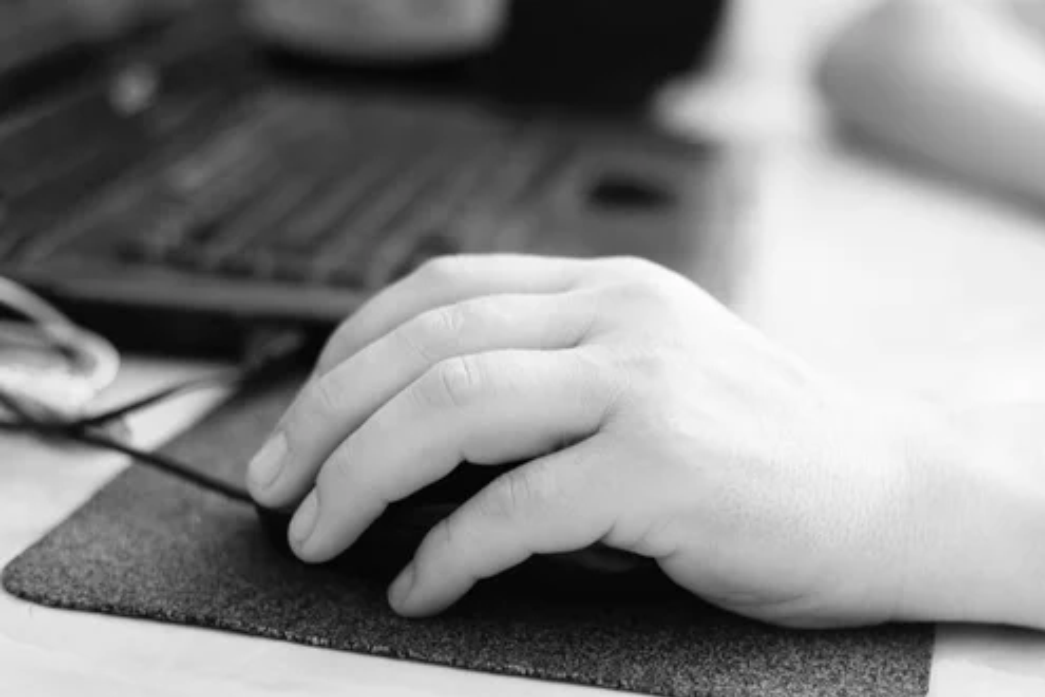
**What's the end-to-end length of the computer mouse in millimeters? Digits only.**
105

